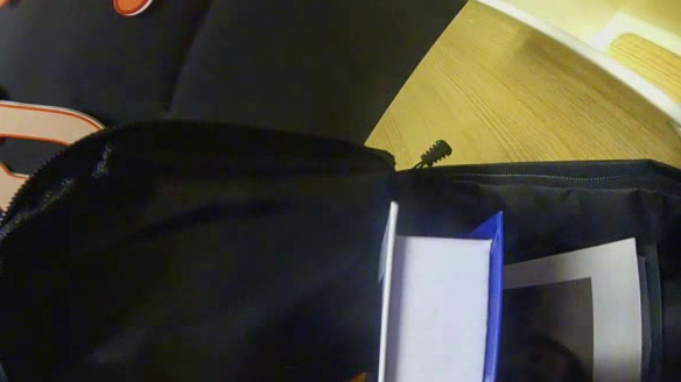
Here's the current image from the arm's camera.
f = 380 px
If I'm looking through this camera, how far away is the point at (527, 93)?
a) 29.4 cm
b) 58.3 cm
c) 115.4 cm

a

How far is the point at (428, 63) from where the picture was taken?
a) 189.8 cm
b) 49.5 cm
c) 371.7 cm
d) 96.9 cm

b

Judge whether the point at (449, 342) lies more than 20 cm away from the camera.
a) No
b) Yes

a

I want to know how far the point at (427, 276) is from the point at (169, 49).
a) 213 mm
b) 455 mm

b

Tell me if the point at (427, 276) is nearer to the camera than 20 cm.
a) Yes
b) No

a

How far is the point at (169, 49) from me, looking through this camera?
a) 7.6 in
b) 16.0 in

b

